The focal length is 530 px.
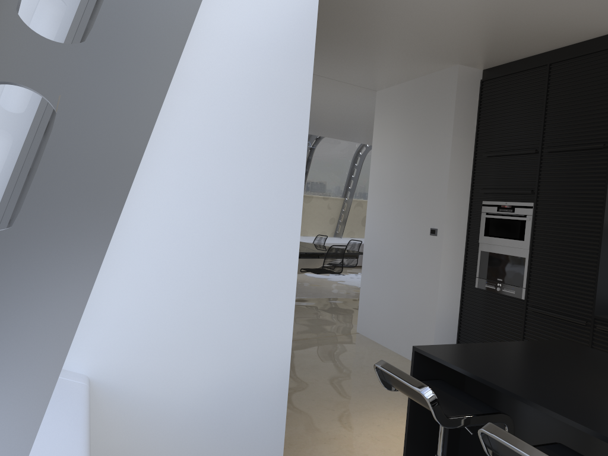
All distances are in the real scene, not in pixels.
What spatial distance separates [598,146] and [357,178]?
9.12m

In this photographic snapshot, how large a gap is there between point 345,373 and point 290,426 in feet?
4.26

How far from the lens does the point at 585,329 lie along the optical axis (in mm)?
3876

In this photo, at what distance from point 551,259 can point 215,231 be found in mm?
2898

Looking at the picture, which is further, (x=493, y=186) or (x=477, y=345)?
(x=493, y=186)

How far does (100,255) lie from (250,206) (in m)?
1.82

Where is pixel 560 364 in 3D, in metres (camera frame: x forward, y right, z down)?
(2.40, 1.17, 0.62)

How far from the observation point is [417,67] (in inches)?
202

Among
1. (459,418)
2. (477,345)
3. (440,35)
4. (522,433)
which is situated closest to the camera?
(459,418)

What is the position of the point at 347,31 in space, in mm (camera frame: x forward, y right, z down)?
(4233, 351, -1578)

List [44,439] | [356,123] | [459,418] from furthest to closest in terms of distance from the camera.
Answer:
1. [356,123]
2. [459,418]
3. [44,439]

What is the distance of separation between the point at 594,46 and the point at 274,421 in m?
3.52

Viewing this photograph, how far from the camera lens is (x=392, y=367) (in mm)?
2150

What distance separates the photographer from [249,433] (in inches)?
107

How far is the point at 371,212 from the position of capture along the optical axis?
624 centimetres

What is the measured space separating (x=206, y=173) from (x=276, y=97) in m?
0.53

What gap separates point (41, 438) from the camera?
1.67 meters

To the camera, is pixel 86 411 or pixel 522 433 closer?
pixel 86 411

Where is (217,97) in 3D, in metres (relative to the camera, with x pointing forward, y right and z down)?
(2.53, -0.42, -0.63)

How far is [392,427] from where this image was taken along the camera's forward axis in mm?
3642

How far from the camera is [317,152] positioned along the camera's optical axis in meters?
12.3

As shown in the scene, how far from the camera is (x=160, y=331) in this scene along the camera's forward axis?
251 centimetres

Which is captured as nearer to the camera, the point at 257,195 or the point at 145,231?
the point at 145,231
